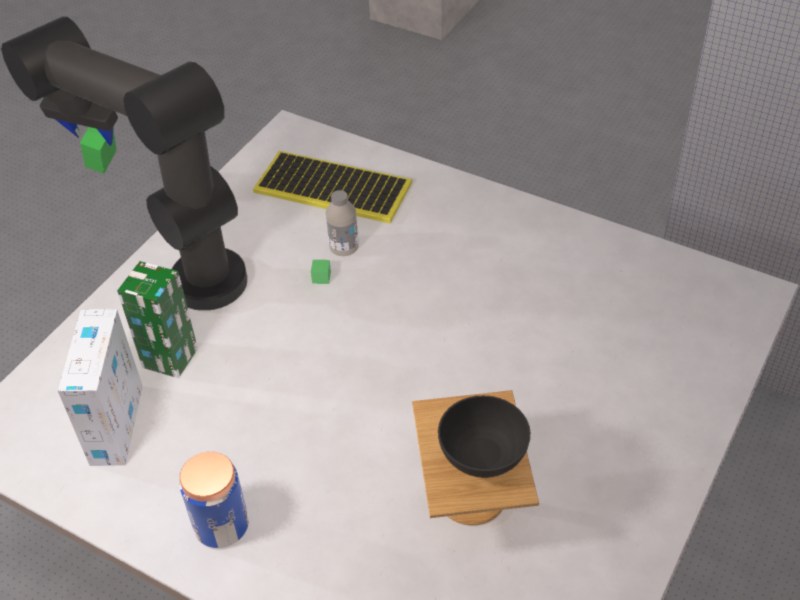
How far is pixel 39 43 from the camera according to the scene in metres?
1.823

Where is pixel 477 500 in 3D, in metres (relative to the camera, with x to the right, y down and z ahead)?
(0.111, 0.288, 1.536)

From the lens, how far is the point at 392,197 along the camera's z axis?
2151mm

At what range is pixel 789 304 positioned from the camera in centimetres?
194.3

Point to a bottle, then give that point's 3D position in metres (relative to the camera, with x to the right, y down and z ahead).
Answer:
(342, 225), at (-0.108, -0.140, 2.005)

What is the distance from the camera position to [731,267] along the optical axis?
6.600 feet

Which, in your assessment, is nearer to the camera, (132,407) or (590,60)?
(132,407)

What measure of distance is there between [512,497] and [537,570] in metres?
0.140

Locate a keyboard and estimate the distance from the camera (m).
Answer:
(329,177), 2.199 m

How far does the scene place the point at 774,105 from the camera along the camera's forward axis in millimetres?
2246

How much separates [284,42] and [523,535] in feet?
9.070

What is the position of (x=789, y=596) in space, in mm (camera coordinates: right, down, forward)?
(879, 669, 2409)

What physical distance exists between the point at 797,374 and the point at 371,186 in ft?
4.175

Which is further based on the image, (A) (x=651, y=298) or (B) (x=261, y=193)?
(B) (x=261, y=193)

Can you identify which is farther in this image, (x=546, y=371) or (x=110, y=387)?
(x=546, y=371)

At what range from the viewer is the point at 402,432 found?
1.775 metres

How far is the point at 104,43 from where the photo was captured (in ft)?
13.177

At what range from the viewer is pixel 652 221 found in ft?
10.698

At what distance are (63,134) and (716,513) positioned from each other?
244.4cm
